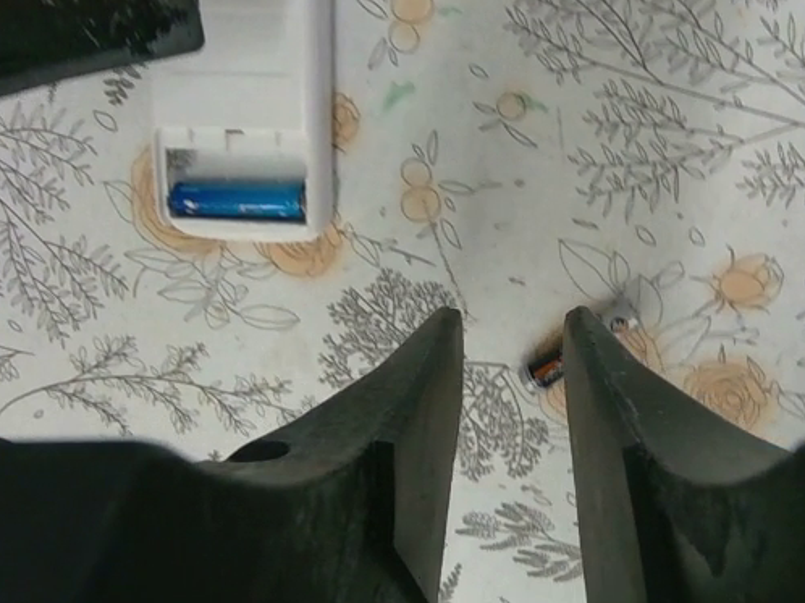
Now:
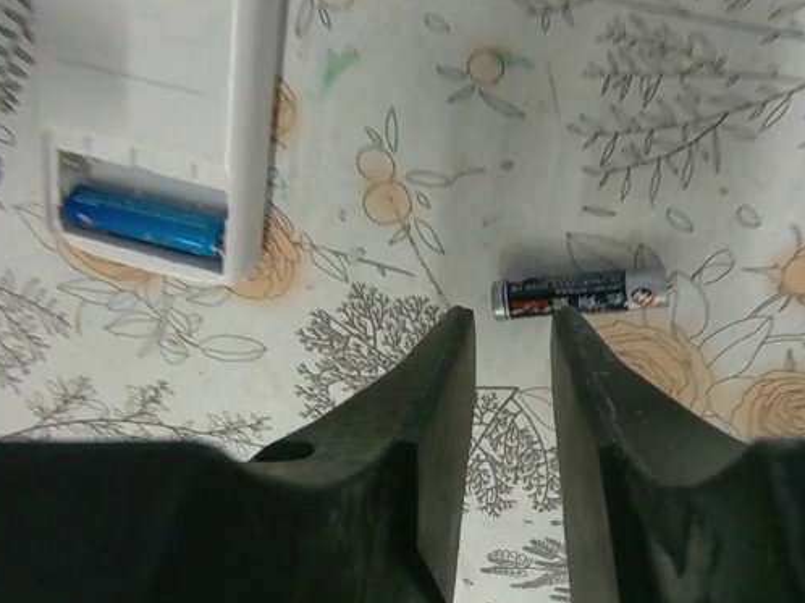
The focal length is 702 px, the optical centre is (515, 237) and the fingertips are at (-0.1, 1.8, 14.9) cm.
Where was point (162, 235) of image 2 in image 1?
[248, 204]
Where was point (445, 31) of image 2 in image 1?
[484, 77]
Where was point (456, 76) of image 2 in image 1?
[488, 111]
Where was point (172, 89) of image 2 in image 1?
[259, 76]
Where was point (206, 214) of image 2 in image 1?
[286, 184]
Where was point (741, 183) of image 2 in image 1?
[692, 211]
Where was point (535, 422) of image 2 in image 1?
[518, 397]
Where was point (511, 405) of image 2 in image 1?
[499, 380]
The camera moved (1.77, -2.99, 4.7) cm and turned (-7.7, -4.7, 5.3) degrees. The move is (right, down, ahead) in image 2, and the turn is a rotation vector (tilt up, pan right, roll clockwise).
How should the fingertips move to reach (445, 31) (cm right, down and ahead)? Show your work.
Same point in image 1: (484, 77)
Lens distortion: small
Without the rotation = (484, 77) rotated by (7.7, 4.7, -5.3) degrees = (522, -25)
Parallax in x = 522 - 445 = 77 px
Pixels from centre = 522 - 515 = 7 px
Depth = (focal length * move right - pixels from centre * move ahead) / parallax = (702 * 1.77 - 7 * 4.7) / 77 = (1242.54 - 32.9) / 77 = 1209.64 / 77 = 15.7 cm
Right of the camera = (x - centre x) * depth / focal length = (445 - 515) * 15.7 / 702 = -1.6 cm
Down from the camera = (y - centre y) * depth / focal length = (31 - 237) * 15.7 / 702 = -4.6 cm
From the fingertips = (right, down, depth) - fingertips = (-1.6, -4.6, 15.7) - (-0.1, 1.8, 14.9) = (-1.5, -6.4, 0.8) cm
Between the fingers? no
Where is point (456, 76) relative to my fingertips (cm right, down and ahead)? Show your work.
Same point in image 1: (488, 111)
Lens distortion: small
Without the rotation = (488, 111) rotated by (7.7, 4.7, -5.3) degrees = (529, 11)
Parallax in x = 529 - 456 = 73 px
Pixels from centre = 529 - 515 = 14 px
Depth = (focal length * move right - pixels from centre * move ahead) / parallax = (702 * 1.77 - 14 * 4.7) / 73 = (1242.54 - 65.8) / 73 = 1176.74 / 73 = 16.1 cm
Right of the camera = (x - centre x) * depth / focal length = (456 - 515) * 16.1 / 702 = -1.4 cm
Down from the camera = (y - centre y) * depth / focal length = (76 - 237) * 16.1 / 702 = -3.7 cm
From the fingertips = (right, down, depth) - fingertips = (-1.4, -3.7, 16.1) - (-0.1, 1.8, 14.9) = (-1.3, -5.5, 1.2) cm
Between the fingers? no
